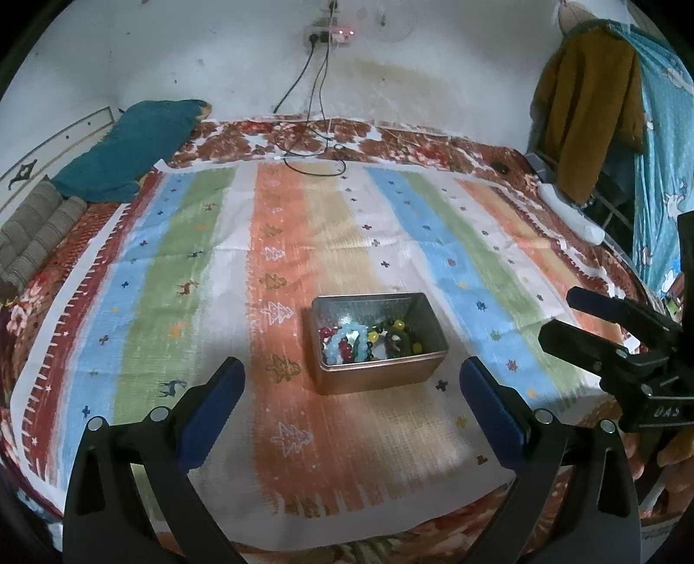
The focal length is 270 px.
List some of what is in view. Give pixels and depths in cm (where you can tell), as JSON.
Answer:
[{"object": "floral sheet", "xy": [391, 139], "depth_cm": 93.2}, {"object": "striped cushion", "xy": [39, 221]}, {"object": "striped cloth", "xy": [304, 243], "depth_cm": 46.3}, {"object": "teal pillow", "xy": [130, 148]}, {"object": "small metal box", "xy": [382, 373], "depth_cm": 26.5}]

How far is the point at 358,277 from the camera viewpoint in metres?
0.426

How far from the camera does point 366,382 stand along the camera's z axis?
0.894ft

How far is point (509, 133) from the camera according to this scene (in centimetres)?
106.7

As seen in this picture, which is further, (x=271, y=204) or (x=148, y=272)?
(x=271, y=204)

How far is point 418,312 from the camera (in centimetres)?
33.4

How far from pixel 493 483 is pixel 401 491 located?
0.364 ft

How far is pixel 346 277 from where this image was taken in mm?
422

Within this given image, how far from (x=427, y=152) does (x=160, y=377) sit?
1.077 m

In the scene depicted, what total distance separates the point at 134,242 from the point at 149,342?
0.860 feet

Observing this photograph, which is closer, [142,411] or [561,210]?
[142,411]

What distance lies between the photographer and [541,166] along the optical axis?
102.4 cm

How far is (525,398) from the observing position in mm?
297

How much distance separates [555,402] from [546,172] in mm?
1230

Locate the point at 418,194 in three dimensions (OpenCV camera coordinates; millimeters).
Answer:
(185, -255, 692)

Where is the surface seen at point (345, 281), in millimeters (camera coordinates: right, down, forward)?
(-9, -8, 415)

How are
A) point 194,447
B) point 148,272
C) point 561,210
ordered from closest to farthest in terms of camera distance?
point 194,447 → point 148,272 → point 561,210

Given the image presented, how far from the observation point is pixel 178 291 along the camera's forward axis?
339mm
